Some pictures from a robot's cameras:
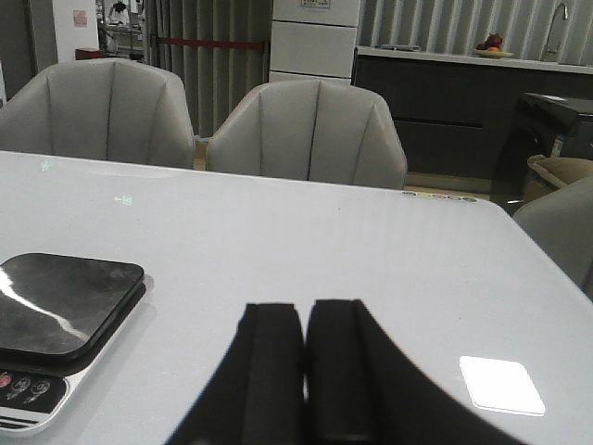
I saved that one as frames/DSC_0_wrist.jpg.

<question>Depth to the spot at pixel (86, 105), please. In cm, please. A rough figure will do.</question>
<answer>116 cm.</answer>
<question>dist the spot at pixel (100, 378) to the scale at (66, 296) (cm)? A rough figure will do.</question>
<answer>8 cm.</answer>
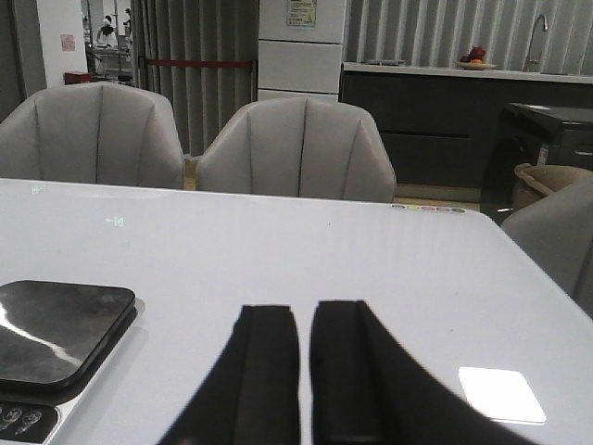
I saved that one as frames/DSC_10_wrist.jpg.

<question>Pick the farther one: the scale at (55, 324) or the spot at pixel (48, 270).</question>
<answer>The spot at pixel (48, 270).</answer>
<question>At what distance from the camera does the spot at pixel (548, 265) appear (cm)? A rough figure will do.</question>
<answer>75 cm.</answer>
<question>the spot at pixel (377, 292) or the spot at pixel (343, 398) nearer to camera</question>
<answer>The spot at pixel (343, 398).</answer>
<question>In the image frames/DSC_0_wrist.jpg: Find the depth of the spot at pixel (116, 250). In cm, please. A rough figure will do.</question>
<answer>57 cm.</answer>
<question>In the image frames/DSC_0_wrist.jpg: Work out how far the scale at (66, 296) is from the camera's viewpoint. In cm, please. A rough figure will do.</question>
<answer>40 cm.</answer>
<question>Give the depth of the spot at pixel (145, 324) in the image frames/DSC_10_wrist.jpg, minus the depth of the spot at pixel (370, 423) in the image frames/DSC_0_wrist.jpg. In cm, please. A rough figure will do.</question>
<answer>39 cm.</answer>
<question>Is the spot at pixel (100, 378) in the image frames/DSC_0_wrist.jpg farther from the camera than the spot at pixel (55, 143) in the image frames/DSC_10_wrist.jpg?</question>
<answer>No.</answer>
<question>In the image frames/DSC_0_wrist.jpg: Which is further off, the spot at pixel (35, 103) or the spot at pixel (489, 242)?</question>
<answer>The spot at pixel (35, 103).</answer>
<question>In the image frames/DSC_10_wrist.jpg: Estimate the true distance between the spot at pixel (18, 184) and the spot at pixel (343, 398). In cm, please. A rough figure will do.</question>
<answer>98 cm.</answer>
